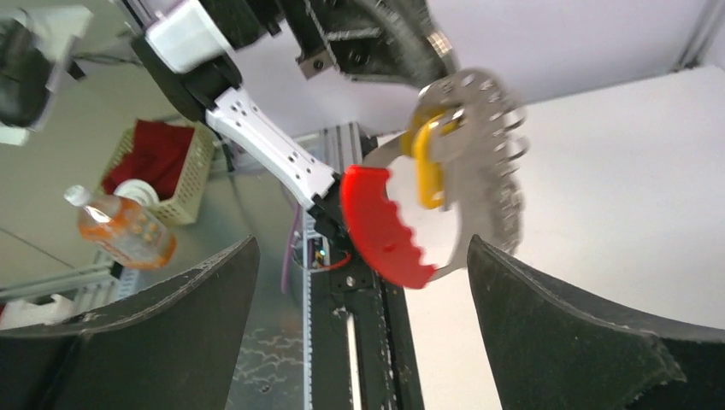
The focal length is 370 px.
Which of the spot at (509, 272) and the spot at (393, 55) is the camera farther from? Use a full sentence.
Of the spot at (509, 272) and the spot at (393, 55), the more distant from the viewpoint is the spot at (393, 55).
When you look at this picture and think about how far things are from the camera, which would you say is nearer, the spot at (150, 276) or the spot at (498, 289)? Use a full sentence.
The spot at (150, 276) and the spot at (498, 289) differ in depth, and the closer of them is the spot at (498, 289).
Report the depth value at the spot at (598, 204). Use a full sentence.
The spot at (598, 204) has a depth from the camera of 604 mm.
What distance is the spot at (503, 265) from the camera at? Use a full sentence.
The range from the camera to the spot at (503, 265) is 113 mm.
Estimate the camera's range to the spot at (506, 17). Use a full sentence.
The spot at (506, 17) lies at roughly 688 mm from the camera.
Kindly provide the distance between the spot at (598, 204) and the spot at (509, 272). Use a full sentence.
The vector from the spot at (598, 204) to the spot at (509, 272) has a length of 604 mm.
